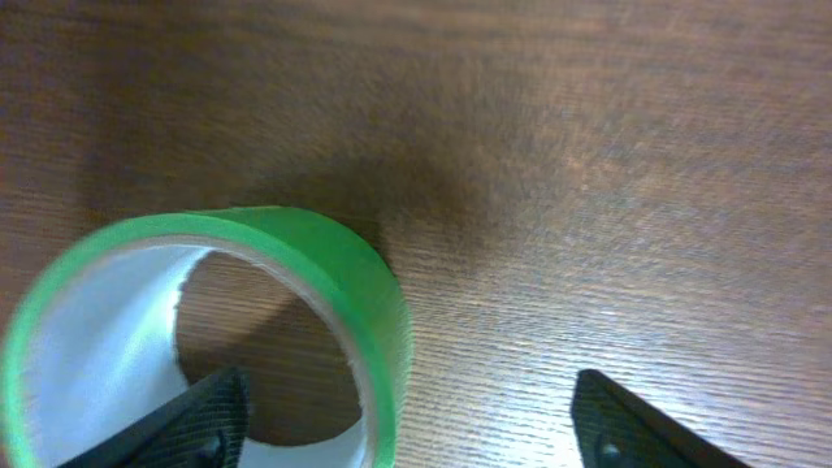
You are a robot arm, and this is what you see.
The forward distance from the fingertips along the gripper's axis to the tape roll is 1cm.
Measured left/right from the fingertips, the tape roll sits 8cm to the left.
